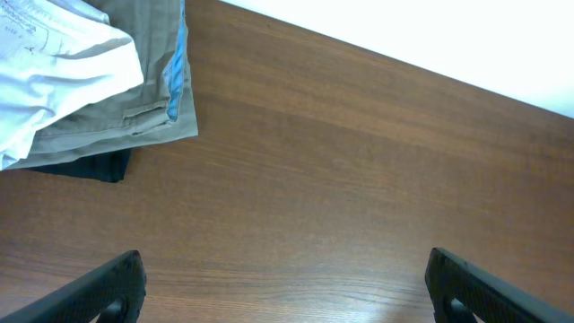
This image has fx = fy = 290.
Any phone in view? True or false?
False.
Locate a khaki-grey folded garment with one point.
x=134, y=121
